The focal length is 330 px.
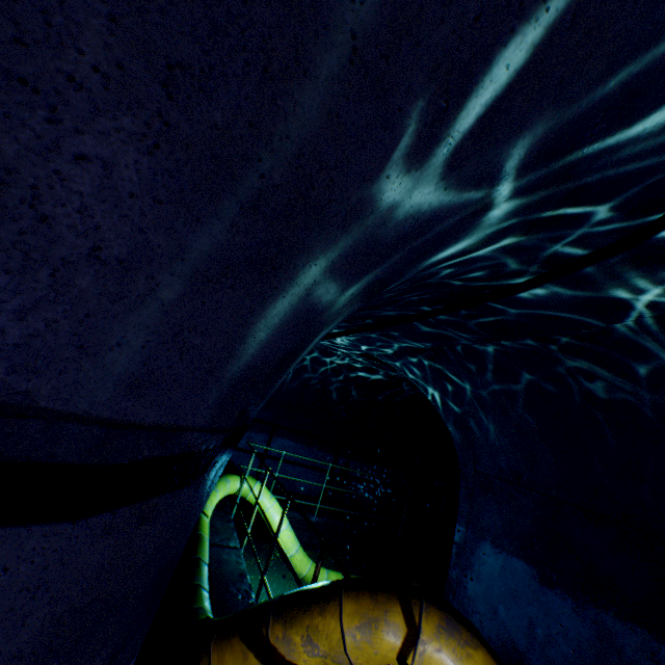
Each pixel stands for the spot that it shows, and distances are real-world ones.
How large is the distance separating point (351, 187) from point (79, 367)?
0.70 meters

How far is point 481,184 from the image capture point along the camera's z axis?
1150 millimetres

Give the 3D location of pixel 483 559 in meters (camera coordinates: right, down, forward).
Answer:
(2.28, 3.43, 5.02)

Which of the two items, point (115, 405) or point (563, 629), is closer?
point (115, 405)

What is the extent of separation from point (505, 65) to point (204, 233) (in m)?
0.79

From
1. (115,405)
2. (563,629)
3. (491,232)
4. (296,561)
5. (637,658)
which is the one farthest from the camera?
(296,561)

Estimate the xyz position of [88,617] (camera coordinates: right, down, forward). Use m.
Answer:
(-0.63, 0.74, 0.86)

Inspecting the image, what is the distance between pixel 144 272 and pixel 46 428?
0.35 m

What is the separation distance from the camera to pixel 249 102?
1.89 ft

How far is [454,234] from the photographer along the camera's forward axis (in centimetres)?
145

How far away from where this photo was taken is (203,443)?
1028 millimetres

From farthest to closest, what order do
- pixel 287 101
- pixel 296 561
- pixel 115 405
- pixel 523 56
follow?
pixel 296 561
pixel 523 56
pixel 115 405
pixel 287 101

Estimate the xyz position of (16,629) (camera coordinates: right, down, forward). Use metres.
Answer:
(-0.66, 0.61, 0.69)

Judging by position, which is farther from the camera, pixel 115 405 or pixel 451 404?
pixel 451 404

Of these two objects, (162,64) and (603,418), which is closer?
(162,64)

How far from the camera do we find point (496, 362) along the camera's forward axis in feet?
14.7

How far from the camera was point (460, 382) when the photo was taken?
543 centimetres

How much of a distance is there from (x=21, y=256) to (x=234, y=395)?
66 cm

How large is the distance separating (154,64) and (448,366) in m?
5.44

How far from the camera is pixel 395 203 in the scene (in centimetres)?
98

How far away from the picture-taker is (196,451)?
102 centimetres

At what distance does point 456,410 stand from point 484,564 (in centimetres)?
227

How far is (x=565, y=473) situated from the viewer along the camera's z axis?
4.24 m
